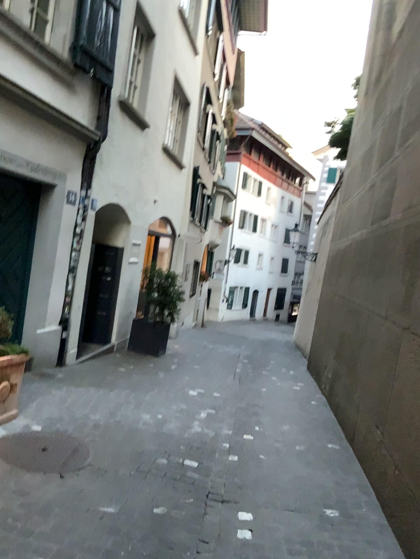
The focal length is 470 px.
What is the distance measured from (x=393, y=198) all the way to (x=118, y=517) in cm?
377

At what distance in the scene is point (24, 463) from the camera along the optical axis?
314 centimetres

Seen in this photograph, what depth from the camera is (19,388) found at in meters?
4.75

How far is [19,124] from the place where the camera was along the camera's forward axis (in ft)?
15.3

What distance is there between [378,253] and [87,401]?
3.35 meters

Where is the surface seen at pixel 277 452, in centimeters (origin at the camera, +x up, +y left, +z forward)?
(-160, -61, 419)

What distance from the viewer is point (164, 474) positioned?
3.38 meters

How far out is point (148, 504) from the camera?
2893mm

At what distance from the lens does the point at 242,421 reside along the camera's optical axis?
4969 mm

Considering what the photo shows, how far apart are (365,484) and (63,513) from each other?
2333mm

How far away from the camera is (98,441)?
3.77 metres

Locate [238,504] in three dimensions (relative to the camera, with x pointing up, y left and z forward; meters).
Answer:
(-1.53, -0.19, 3.10)

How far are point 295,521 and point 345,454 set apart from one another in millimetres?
1558

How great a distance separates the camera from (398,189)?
4.57m

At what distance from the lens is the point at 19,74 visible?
14.2ft

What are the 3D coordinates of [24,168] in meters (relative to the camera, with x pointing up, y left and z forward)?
(1.07, 1.87, 4.75)
